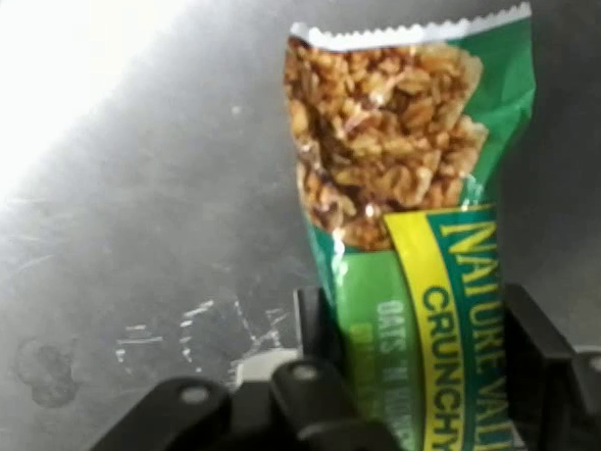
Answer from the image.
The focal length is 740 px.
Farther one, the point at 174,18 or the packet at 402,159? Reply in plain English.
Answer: The more distant is the point at 174,18.
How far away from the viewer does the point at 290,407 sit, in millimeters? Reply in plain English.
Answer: Depth: 115 millimeters.
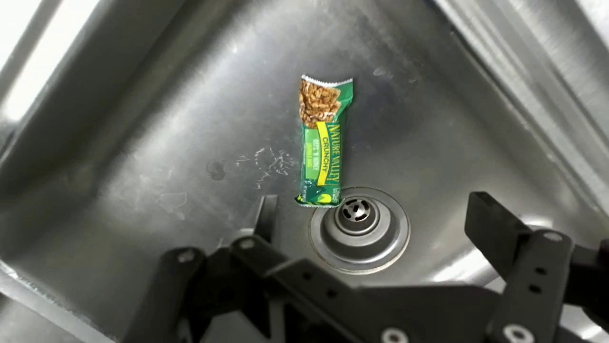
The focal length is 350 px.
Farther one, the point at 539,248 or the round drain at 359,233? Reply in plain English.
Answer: The more distant is the round drain at 359,233.
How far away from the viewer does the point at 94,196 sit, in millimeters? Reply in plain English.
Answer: Depth: 374 millimeters.
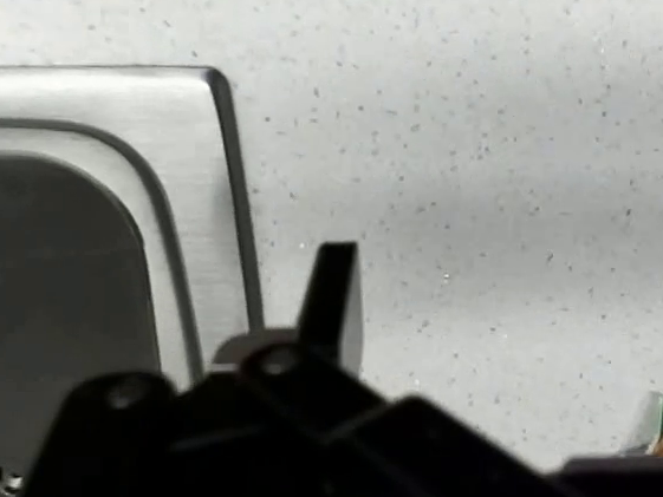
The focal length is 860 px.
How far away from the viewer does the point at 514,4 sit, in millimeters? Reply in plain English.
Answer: Depth: 342 millimeters.
